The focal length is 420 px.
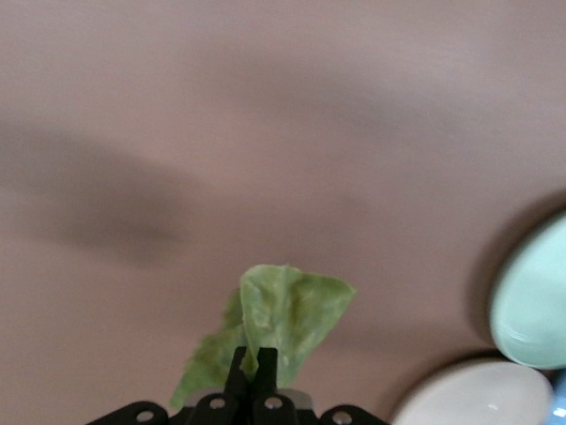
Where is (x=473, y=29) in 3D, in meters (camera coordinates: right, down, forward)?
(0.137, -0.131, 0.301)

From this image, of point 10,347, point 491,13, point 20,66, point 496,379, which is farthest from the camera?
point 496,379

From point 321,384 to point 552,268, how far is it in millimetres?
257

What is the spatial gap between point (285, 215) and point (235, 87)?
0.10 m

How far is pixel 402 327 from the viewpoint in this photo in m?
0.41

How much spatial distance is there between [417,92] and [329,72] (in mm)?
71

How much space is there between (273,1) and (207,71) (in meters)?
0.06

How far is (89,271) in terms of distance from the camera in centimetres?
31.8

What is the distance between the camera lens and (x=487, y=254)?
0.39m

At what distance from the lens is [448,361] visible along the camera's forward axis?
0.44m

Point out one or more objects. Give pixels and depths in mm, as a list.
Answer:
- green lettuce (284,314): 181 mm

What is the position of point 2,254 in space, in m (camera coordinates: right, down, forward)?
(-0.205, 0.031, 0.299)

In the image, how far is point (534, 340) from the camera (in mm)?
435

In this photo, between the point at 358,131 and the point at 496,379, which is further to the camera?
the point at 496,379

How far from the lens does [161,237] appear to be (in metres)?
0.32

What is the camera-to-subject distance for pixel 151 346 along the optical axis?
0.36 metres

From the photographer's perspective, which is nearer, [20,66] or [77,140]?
[20,66]

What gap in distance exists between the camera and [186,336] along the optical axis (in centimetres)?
36.2
